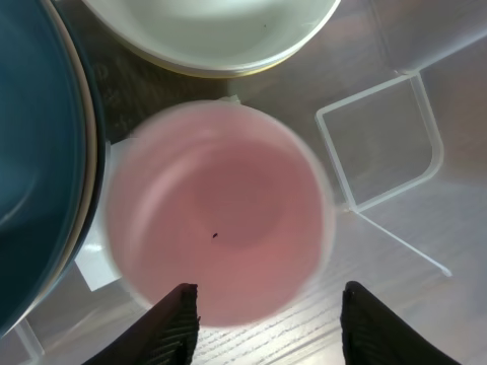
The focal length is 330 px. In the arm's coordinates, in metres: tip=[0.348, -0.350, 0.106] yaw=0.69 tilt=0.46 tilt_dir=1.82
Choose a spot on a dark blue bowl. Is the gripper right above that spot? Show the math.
Dark blue bowl: pixel (10, 143)
Spot straight below the gripper: (223, 229)
Error right in the picture ≈ -0.101 m
Error up in the picture ≈ 0.047 m
Picture right, in the arm's axes = (cos(yaw), sin(yaw)) = (cos(0.69), sin(0.69)) = (0.771, 0.637)
Picture up, in the arm's axes = (-sin(yaw), cos(yaw)) = (-0.637, 0.771)
Move = error right * picture right + error up * picture up = -0.101 * (0.771, 0.637) + 0.047 * (-0.637, 0.771) = (-0.108, -0.028) m
Target = tip + move = (0.348, -0.350) + (-0.108, -0.028) = (0.240, -0.378) m
Length of the move = sqrt((-0.108)^2 + (-0.028)^2) = 0.112 m
Lined up (within 0.02 m)? 0.112 >= 0.02, so no
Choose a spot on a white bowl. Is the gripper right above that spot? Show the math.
White bowl: pixel (211, 39)
Spot straight below the gripper: (223, 229)
Error right in the picture ≈ -0.010 m
Error up in the picture ≈ 0.104 m
Picture right, in the arm's axes = (cos(yaw), sin(yaw)) = (cos(0.69), sin(0.69)) = (0.771, 0.637)
Picture up, in the arm's axes = (-sin(yaw), cos(yaw)) = (-0.637, 0.771)
Move = error right * picture right + error up * picture up = -0.010 * (0.771, 0.637) + 0.104 * (-0.637, 0.771) = (-0.074, 0.074) m
Target = tip + move = (0.348, -0.350) + (-0.074, 0.074) = (0.274, -0.276) m
Length of the move = sqrt((-0.074)^2 + 0.074^2) = 0.105 m
Lined up (within 0.02 m)? 0.105 >= 0.02, so no
